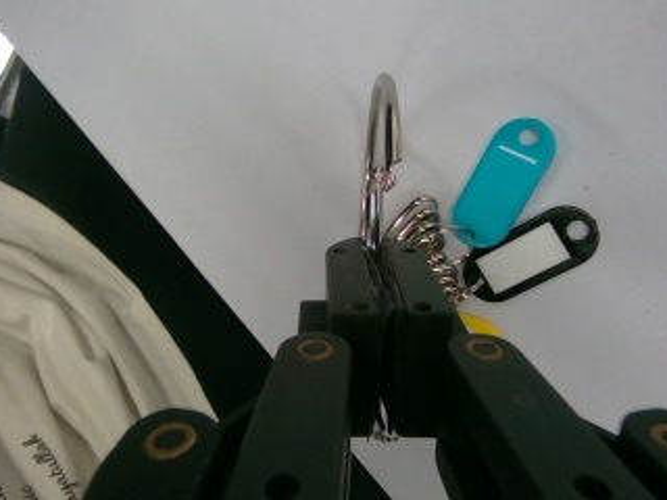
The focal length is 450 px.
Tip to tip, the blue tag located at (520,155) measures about 4.7 cm.
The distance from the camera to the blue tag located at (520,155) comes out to 15.5 cm.
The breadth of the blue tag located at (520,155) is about 2.1 cm.
